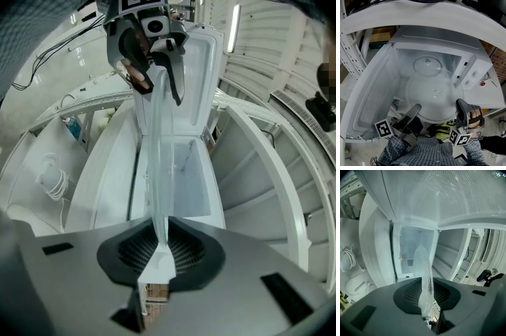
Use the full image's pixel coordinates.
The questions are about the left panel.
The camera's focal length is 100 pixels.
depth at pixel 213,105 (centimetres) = 35.3
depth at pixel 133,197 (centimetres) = 26.4
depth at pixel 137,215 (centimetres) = 23.1
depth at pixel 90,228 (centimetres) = 10.8
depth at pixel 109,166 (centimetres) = 17.7
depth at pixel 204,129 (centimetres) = 34.7
